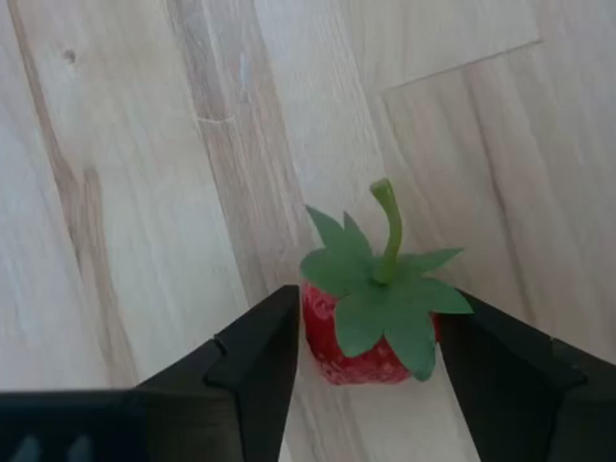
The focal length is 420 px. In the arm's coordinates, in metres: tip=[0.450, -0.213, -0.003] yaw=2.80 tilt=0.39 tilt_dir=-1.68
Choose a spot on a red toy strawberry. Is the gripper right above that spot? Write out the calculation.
Red toy strawberry: at (362, 349)
Where the gripper would land: (373, 306)
Gap right in the picture ≈ -0.002 m
Gap up in the picture ≈ -0.004 m
Picture right, in the arm's axes = (cos(yaw), sin(yaw)) = (cos(2.80), sin(2.80)) = (-0.942, 0.335)
Picture up, in the arm's axes = (-sin(yaw), cos(yaw)) = (-0.335, -0.942)
Move = gap right * picture right + gap up * picture up = -0.002 * (-0.942, 0.335) + (-0.004) * (-0.335, -0.942) = (0.003, 0.003) m
Goal = tip + move = (0.450, -0.213) + (0.003, 0.003) = (0.453, -0.210) m
Length of the move = sqrt(0.003^2 + 0.003^2) = 0.004 m
Lined up (within 0.02 m)? 0.004 < 0.02, so yes
